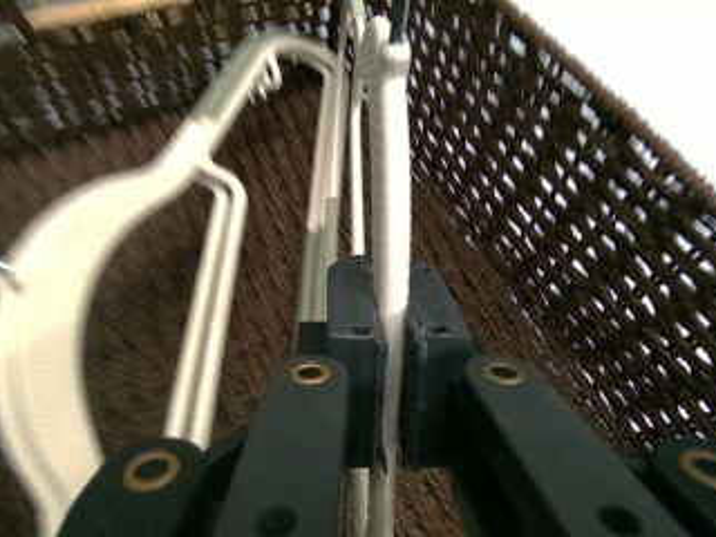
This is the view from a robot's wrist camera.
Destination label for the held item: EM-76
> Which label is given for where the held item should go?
EM-76
> what depth is the basket wall @ column 594, row 224 at
7.9 in.
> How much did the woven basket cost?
Can't tell from the photo.
> How far does the camera sit from the point at column 596, row 368?
9.1 in.
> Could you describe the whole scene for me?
A black gripper with brass-coloured rings reaches into a dark brown woven basket. White plastic hangers are inside, and a white piece is between the gripper's jaws. The background at the upper right is bright white.
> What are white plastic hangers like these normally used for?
They are normally used for hanging up clothes.
> Hey, which is nearer the camera, the point at column 439, row 432 or the point at column 171, row 401?
The point at column 439, row 432.
> Depth reading at the point at column 74, row 106?
10.1 in.
